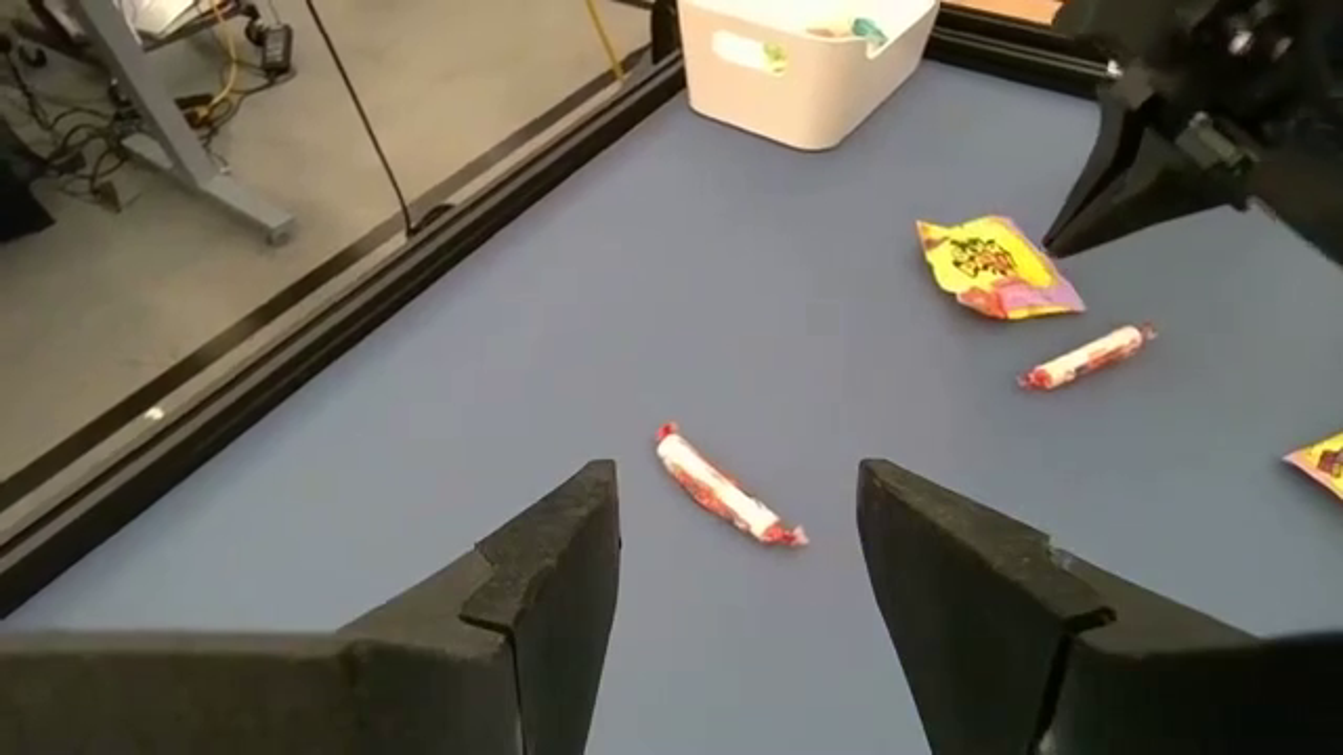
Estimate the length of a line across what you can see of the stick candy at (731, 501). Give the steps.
True size ≈ 7.3 cm
Endpoints: (657, 441), (787, 547)
Apparent size = √((787 − 657)² + (547 − 441)²) = 168 px
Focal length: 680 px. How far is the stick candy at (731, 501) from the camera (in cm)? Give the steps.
Distance from the camera = focal length × true size ÷ apparent size = 680 × 7.3 ÷ 168 = 29.5 cm
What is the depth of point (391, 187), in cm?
195.4
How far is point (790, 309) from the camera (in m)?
0.375
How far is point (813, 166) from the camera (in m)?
0.465
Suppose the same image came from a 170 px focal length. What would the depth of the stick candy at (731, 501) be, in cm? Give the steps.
Distance from the camera = focal length × true size ÷ apparent size = 170 × 7.3 ÷ 168 = 7.4 cm
